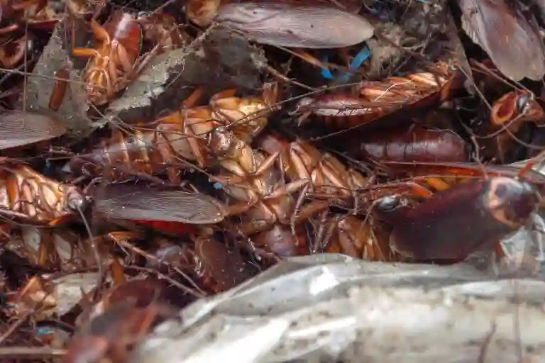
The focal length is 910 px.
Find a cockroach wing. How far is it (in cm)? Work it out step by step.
Location: (157, 205)
Edges: (95, 199), (226, 212)
Span in the image = sqrt((226 - 95)^2 + (212 - 199)^2) = 132 px
Physical span: about 2.1 cm
Distance = focal length * physical span / span in the image = 910 * 2.1 / 132 = 14.5 cm
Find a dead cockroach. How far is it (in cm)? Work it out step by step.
Location: (180, 137)
Edges: (68, 169), (274, 101)
Span in the image = sqrt((274 - 68)^2 + (169 - 101)^2) = 217 px
Physical span: about 3.7 cm
Distance = focal length * physical span / span in the image = 910 * 3.7 / 217 = 15.5 cm
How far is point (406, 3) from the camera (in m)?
0.16
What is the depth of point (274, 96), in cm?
15.6
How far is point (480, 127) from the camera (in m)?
0.15
